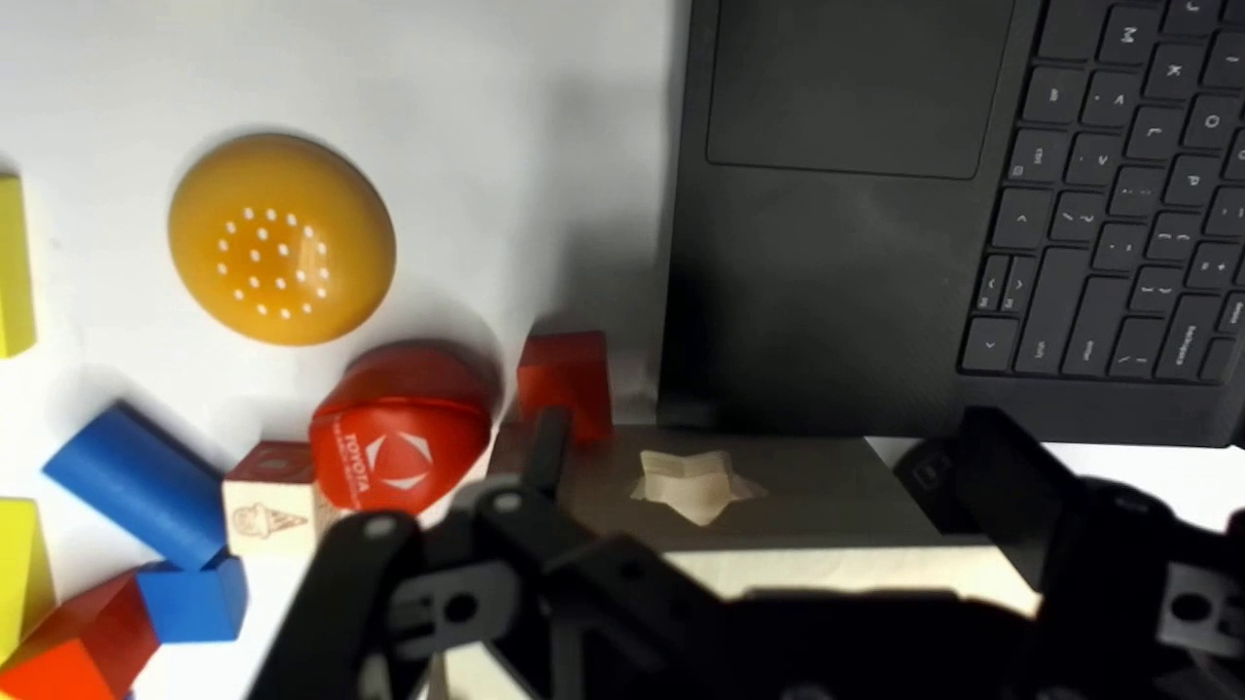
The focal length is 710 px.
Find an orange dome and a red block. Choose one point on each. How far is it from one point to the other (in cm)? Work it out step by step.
Orange dome: pixel (281, 238), depth ≈ 22.1 cm
Red block: pixel (564, 368), depth ≈ 23.0 cm
Difference in the image plane ≈ 9.6 cm
Depth difference = 23.0 - 22.1 = 0.9 cm
Straight-line distance = sqrt(difference in the image plane^2 + depth difference^2) = sqrt(9.6^2 + 0.9^2) = 9.6 cm
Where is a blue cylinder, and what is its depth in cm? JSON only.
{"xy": [137, 487], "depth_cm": 24.2}
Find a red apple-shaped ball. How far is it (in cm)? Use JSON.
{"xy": [398, 437], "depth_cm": 21.8}
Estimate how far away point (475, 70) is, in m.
0.223
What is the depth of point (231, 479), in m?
0.239
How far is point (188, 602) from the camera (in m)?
0.266
